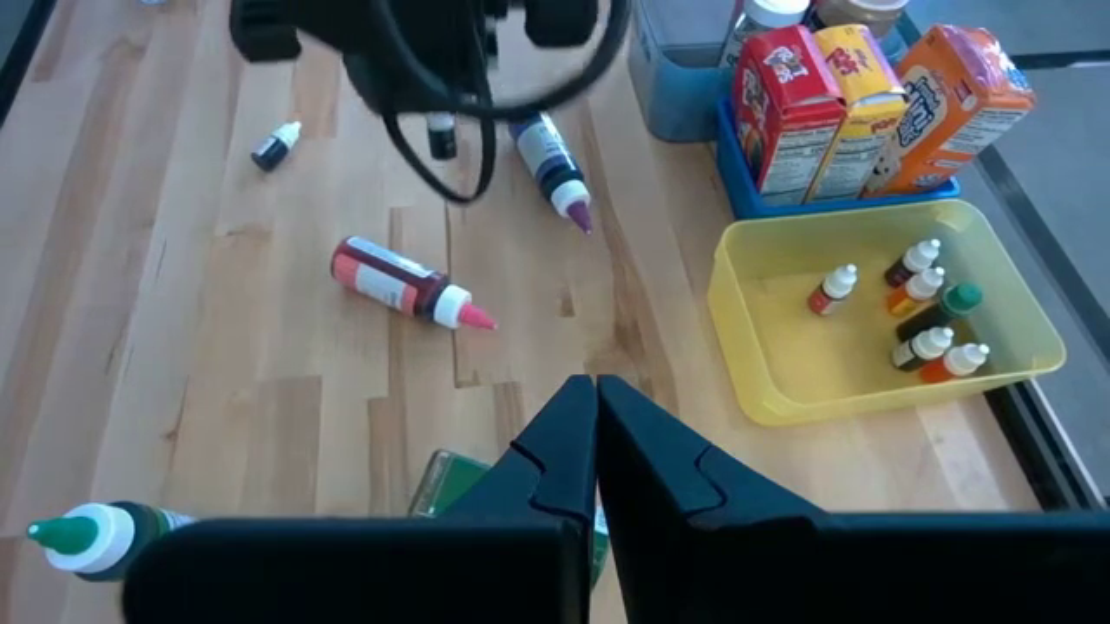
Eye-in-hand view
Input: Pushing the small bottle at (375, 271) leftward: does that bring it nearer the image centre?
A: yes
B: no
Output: B
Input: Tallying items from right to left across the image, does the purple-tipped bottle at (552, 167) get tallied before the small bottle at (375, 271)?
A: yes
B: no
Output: A
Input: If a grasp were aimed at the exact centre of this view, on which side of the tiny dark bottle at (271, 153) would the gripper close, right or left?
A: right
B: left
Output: A
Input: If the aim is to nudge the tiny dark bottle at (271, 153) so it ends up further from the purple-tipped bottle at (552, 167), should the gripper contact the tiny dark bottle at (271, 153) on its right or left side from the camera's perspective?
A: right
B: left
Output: A
